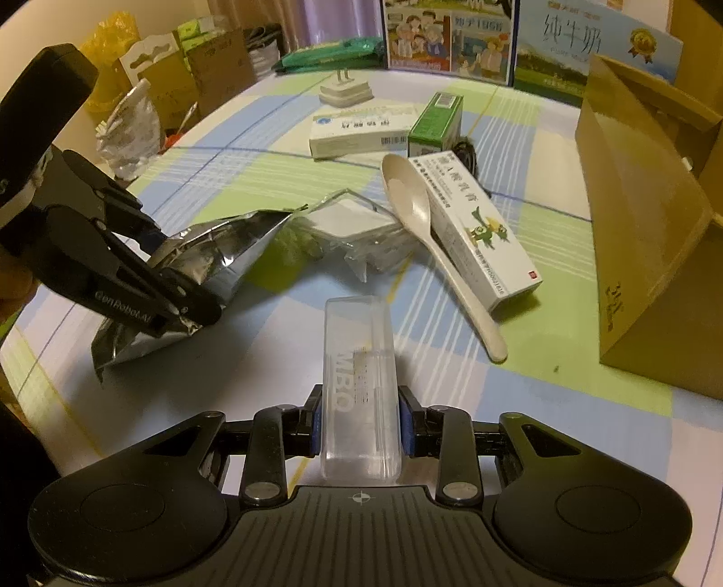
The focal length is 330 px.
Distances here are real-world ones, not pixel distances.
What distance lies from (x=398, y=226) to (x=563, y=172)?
0.227 meters

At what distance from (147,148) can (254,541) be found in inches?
49.34

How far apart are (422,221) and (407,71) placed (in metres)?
0.445

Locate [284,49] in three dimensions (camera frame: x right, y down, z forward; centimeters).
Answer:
(-36.1, -125.4, 122.5)

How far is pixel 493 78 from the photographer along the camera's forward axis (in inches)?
16.82

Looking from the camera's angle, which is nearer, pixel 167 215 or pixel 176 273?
pixel 176 273

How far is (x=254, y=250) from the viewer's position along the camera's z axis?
7.94 inches

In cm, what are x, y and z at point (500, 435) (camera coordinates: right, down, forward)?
(3.8, 3.3, 8.2)

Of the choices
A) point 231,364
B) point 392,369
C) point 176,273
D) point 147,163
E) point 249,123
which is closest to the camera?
point 392,369

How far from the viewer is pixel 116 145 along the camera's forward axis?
0.819 m

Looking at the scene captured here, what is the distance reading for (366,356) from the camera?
0.121 metres

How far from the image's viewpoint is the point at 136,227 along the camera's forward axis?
19.2 cm

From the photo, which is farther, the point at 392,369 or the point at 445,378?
the point at 445,378

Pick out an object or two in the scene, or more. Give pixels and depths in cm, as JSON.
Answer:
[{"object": "case", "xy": [359, 393], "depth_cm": 11.3}, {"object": "spoon", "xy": [434, 244], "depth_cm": 21.7}, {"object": "carton", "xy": [484, 230], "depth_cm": 20.5}, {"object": "plug", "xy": [346, 93], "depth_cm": 39.2}, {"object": "big box", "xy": [642, 253], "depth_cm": 14.1}]

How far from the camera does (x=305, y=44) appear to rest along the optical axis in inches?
48.12

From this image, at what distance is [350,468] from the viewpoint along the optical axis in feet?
0.323

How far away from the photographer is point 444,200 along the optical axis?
0.705 feet

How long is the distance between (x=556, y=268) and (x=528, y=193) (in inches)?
3.68
